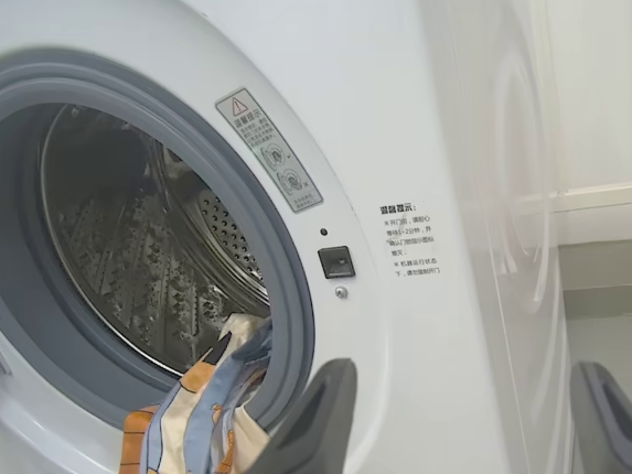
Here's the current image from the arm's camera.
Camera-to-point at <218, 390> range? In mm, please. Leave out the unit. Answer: 502
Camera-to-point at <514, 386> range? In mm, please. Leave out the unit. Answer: 387
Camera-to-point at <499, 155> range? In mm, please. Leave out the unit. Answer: 398
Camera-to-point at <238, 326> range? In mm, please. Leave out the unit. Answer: 594
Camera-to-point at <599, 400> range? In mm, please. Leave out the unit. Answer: 81
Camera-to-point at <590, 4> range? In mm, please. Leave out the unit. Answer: 1039
